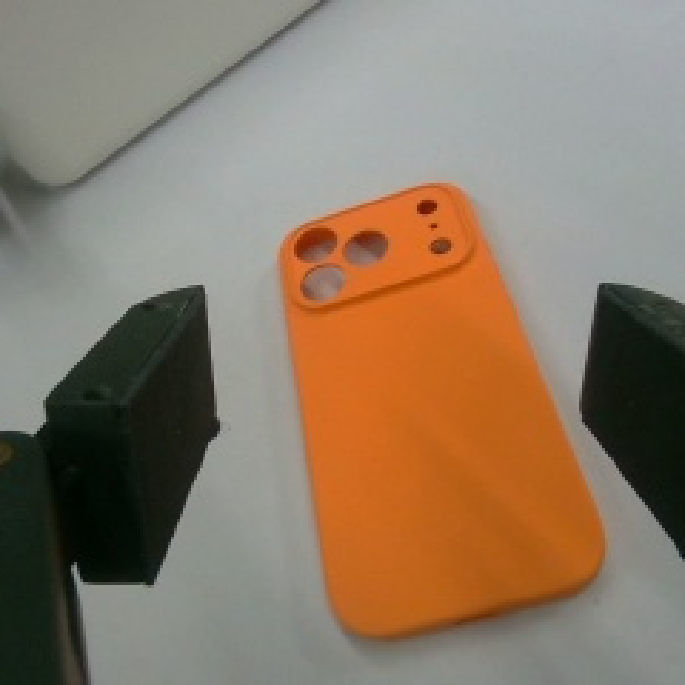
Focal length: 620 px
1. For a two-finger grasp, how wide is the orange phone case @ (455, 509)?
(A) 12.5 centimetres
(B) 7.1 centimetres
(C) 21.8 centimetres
(B) 7.1 centimetres
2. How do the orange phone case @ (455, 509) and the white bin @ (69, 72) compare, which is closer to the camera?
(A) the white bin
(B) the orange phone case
(B) the orange phone case
